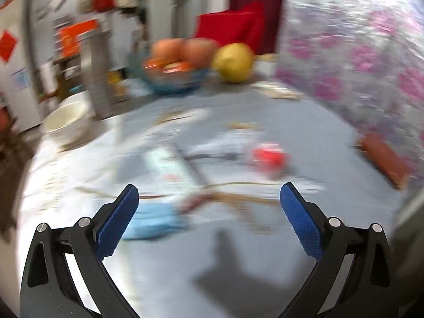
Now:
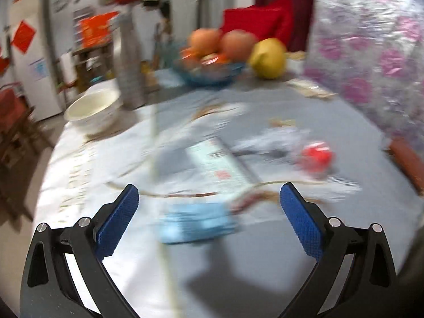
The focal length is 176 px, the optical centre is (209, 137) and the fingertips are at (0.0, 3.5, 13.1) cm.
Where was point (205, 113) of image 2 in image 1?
[165, 120]
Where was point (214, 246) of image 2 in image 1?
[165, 242]
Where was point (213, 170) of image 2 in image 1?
[165, 174]
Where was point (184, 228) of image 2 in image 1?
[137, 226]
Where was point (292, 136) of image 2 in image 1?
[247, 139]
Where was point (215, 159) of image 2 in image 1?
[168, 164]
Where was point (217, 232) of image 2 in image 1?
[165, 230]
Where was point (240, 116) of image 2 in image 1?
[200, 121]
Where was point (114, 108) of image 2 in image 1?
[84, 119]
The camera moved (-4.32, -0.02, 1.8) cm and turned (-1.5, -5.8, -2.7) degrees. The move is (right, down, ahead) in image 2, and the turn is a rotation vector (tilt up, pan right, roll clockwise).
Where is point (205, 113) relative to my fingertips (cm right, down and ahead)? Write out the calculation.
Same point in image 1: (165, 120)
Lens distortion: small
Without the rotation = (165, 120) rotated by (1.5, 5.8, 2.7) degrees = (184, 114)
Shift in x = 184 - 205 = -21 px
Pixels from centre = 184 - 209 = -25 px
Depth = (focal length * move right - pixels from centre * move ahead) / shift = (176 * (-4.32) - (-25) * 1.8) / (-21) = (-760.32 - (-45)) / (-21) = -715.32 / (-21) = 34.1 cm
Right of the camera = (x - centre x) * depth / focal length = (205 - 209) * 34.1 / 176 = -0.8 cm
Down from the camera = (y - centre y) * depth / focal length = (113 - 137) * 34.1 / 176 = -4.7 cm
From the fingertips = (right, down, depth) - fingertips = (-0.8, -4.7, 34.1) - (0.0, 3.5, 13.1) = (-0.8, -8.2, 21.0) cm
Between the fingers? no
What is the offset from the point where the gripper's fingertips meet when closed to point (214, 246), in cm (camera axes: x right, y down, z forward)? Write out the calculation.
Same point in image 1: (165, 242)
Lens distortion: too large to triangulate
Depth by eye: about 15.9 cm
Right of the camera: about 0.5 cm
Down from the camera: about 11.4 cm
From the fingertips = (right, down, depth) - fingertips = (0.5, 11.4, 15.9) - (0.0, 3.5, 13.1) = (0.5, 7.9, 2.8) cm
Between the fingers? no
